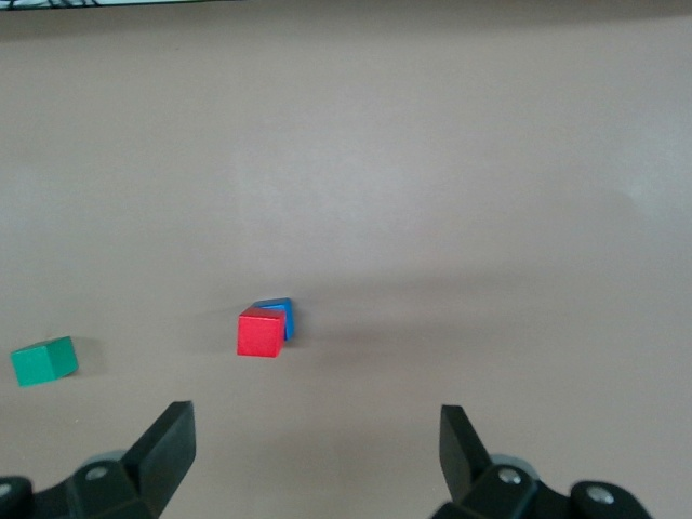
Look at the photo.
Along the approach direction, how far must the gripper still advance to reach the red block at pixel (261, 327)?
32 centimeters ahead.
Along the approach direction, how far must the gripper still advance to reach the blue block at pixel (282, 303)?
39 centimeters ahead.
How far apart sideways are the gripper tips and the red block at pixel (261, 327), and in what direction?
For the red block at pixel (261, 327): 9 centimeters to the left.
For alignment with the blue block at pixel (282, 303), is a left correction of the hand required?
yes
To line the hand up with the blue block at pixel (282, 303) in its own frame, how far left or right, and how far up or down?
In gripper coordinates, pointing the fingers straight at the blue block at pixel (282, 303) calls for a shift of 7 centimeters to the left and 4 centimeters down.
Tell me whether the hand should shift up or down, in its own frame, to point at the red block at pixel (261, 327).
In gripper coordinates, pointing straight at the red block at pixel (261, 327) requires the gripper to move down.
